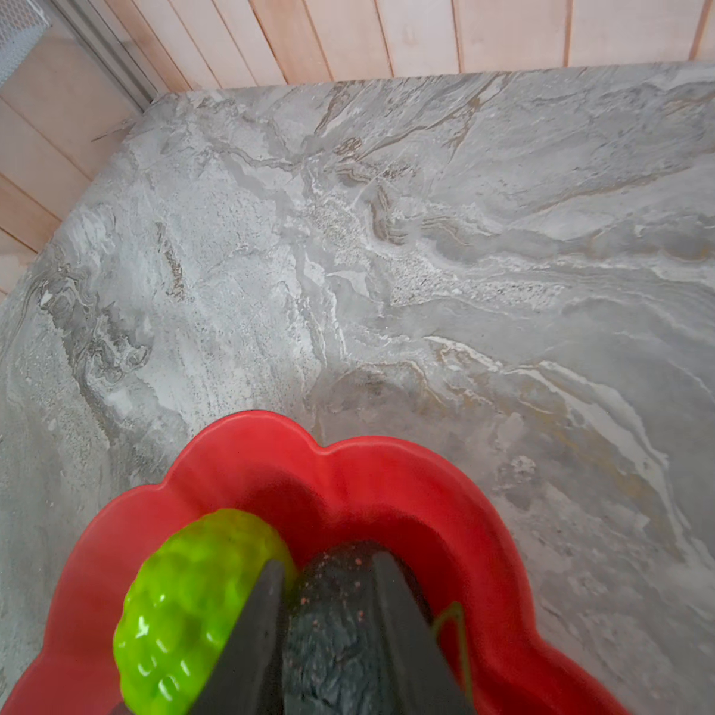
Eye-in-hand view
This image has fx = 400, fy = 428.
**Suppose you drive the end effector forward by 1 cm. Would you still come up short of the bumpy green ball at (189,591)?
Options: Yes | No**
Yes

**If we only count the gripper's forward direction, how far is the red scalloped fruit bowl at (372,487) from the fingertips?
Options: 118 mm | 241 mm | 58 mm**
58 mm

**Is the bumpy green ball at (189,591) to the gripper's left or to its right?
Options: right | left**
left

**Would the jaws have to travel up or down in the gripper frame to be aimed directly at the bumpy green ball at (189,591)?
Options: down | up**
down

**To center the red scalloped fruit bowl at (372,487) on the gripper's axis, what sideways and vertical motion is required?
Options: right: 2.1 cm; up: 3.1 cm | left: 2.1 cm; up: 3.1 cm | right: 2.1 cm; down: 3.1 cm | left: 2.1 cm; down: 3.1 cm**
right: 2.1 cm; down: 3.1 cm

